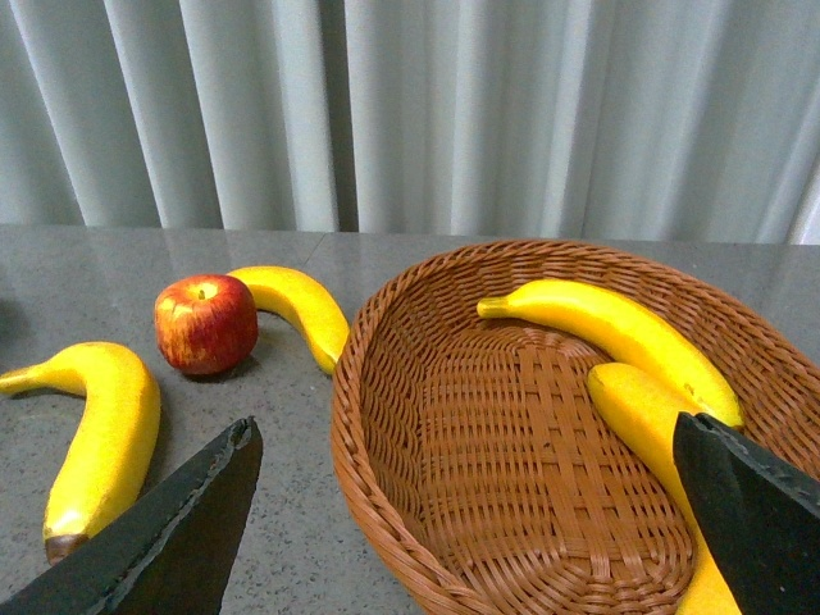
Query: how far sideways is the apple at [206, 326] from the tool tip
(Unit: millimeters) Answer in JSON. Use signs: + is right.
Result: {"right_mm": -149}
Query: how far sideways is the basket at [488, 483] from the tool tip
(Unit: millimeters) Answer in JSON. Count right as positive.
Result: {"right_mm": 34}
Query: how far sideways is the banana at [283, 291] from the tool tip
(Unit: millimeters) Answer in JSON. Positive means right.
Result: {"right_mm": -114}
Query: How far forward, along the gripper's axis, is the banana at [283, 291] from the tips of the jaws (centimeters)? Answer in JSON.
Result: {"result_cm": 29.9}
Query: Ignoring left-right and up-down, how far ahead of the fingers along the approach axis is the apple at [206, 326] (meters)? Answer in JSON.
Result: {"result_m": 0.223}
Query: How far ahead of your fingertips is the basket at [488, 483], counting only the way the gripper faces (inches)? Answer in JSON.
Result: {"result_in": 4.6}
